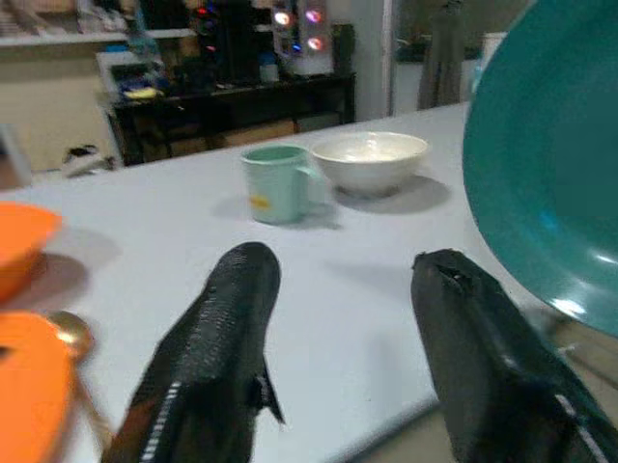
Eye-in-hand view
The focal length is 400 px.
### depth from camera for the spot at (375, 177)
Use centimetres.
47.9 cm.

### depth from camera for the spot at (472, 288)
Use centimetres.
7.4 cm.

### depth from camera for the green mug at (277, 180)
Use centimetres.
44.1 cm.

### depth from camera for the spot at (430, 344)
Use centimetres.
8.5 cm.

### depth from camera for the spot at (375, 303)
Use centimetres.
31.4 cm.

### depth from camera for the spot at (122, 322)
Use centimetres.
31.7 cm.

